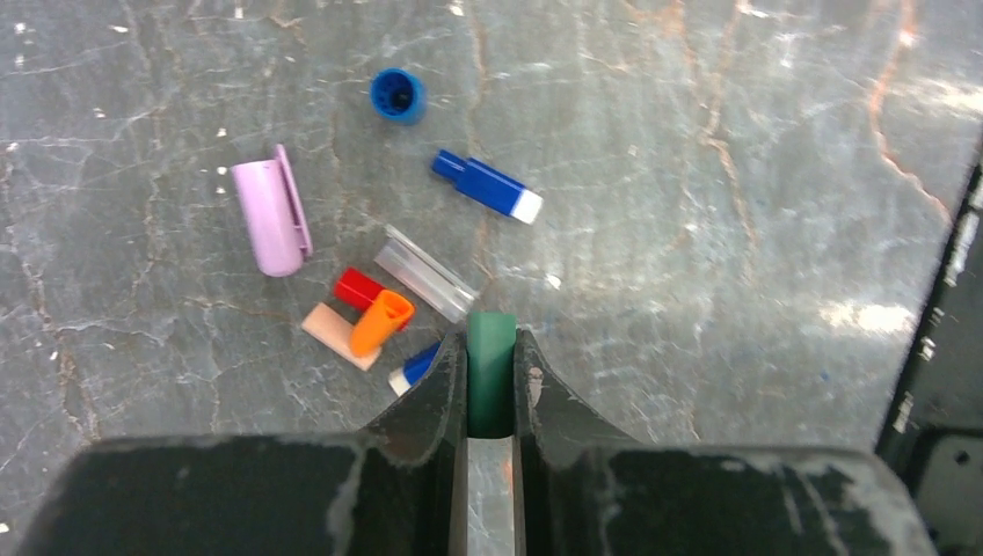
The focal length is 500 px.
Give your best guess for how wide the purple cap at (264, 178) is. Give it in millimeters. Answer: 19 millimeters
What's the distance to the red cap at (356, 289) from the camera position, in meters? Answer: 0.189 meters
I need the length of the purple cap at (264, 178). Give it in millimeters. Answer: 39 millimeters
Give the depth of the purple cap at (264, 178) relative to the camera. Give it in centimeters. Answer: 16.6 centimeters
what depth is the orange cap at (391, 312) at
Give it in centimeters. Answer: 18.0 centimeters
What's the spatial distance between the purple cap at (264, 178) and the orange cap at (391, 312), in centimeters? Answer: 6.1 centimeters
